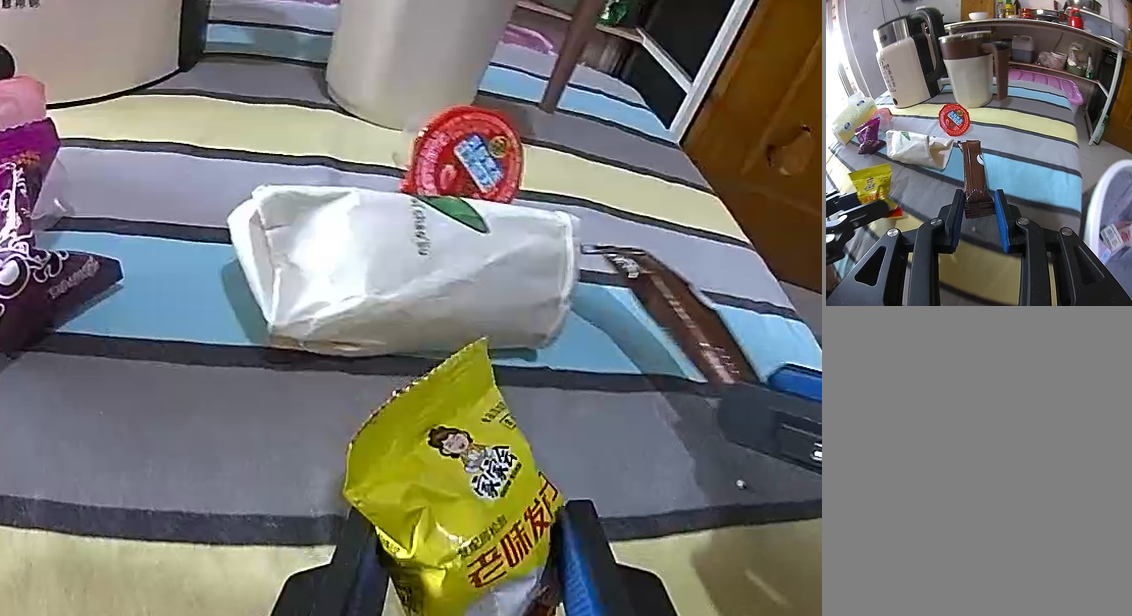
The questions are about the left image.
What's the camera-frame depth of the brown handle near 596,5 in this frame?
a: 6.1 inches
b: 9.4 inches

b

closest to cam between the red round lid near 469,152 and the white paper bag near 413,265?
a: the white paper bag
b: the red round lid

a

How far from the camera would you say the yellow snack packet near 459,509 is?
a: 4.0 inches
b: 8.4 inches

a

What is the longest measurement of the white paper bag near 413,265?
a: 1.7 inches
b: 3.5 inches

b

